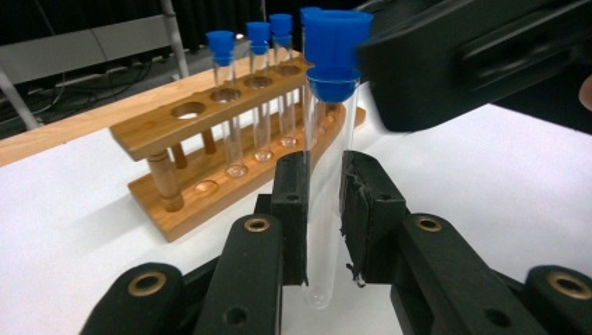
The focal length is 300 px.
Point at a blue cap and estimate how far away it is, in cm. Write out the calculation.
Position in the image: (221, 38)
Edges: (220, 31), (220, 64)
Size in pixels = 64 - 31 = 33 px
True size ≈ 2.1 cm
Depth = focal length * true size / size in pixels = 300 * 2.1 / 33 = 19.1 cm
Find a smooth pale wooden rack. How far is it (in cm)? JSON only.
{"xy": [187, 190], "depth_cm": 24.2}
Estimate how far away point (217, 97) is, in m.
0.22
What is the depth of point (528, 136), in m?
0.33
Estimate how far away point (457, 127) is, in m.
0.34
